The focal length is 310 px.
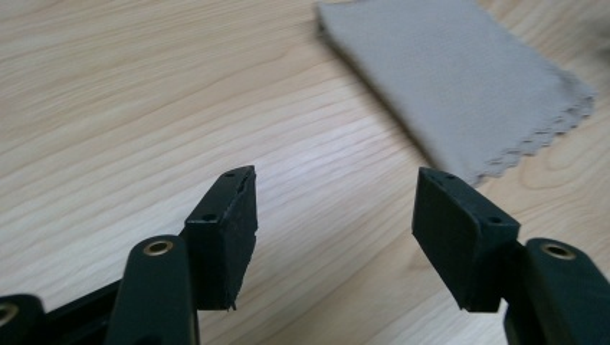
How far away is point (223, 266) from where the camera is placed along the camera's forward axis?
0.230ft

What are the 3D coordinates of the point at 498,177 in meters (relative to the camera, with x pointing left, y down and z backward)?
(-0.094, 0.002, -0.151)

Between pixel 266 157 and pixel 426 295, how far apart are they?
0.087m

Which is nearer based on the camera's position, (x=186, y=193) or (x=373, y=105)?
(x=186, y=193)

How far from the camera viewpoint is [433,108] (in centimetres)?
16.9

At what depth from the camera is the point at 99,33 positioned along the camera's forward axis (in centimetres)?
16.7

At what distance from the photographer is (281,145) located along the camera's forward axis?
5.74 inches

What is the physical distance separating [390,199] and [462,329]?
56 mm

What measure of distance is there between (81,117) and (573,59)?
0.295m

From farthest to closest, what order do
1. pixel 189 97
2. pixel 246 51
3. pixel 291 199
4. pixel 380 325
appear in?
pixel 246 51 > pixel 189 97 > pixel 291 199 > pixel 380 325

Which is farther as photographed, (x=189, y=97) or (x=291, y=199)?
(x=189, y=97)

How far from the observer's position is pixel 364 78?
0.575 feet

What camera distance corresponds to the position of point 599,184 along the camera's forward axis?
15.8cm

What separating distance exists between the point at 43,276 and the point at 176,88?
9.5 centimetres

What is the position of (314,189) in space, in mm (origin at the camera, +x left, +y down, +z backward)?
(-4, 7, -137)

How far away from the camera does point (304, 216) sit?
0.130 m

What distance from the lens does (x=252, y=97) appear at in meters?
0.158

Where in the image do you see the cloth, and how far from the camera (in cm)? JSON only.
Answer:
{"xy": [453, 79], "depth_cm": 18.3}
